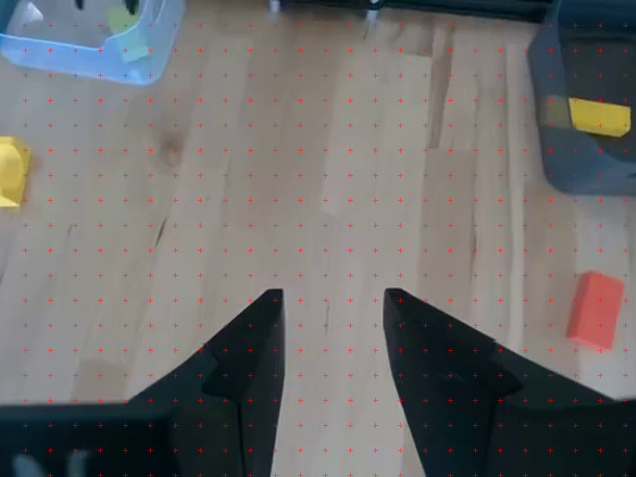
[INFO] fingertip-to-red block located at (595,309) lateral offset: 9.4 inches to the right
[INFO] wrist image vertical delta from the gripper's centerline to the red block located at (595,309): 5.0 inches down
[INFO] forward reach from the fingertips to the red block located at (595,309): 8.6 inches
